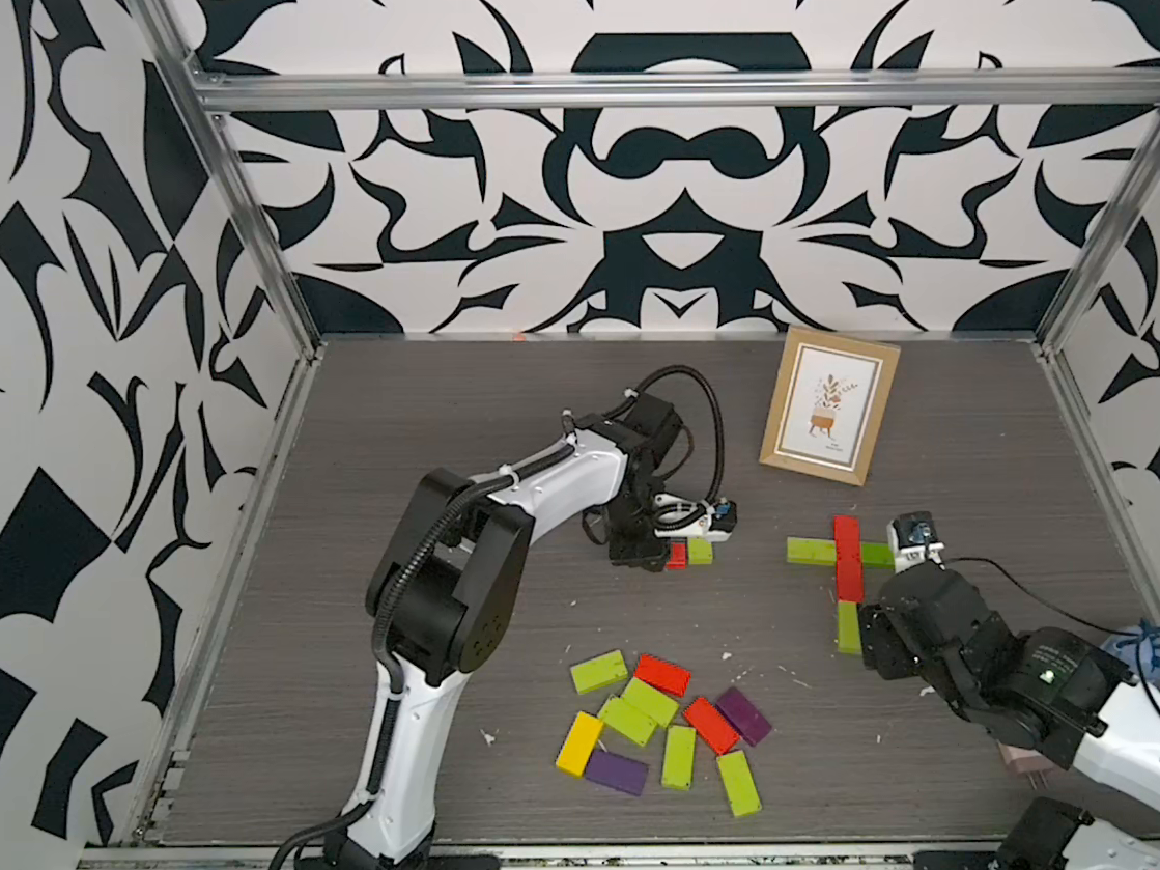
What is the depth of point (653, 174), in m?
1.058
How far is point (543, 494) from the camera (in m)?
0.622
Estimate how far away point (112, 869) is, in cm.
78.3
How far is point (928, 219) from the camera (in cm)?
112.3
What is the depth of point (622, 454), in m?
0.727
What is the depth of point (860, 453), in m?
1.035
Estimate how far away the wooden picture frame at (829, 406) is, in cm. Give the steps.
Opposite edges: (814, 475), (844, 338)
Physical size ≈ 18.8 cm
Size in the image = √((844 - 814)² + (475 - 338)²) = 140 px
Focal length ≈ 790 px
Depth = focal length · physical size / size in the image = 790 · 18.8 / 140 = 106.1 cm
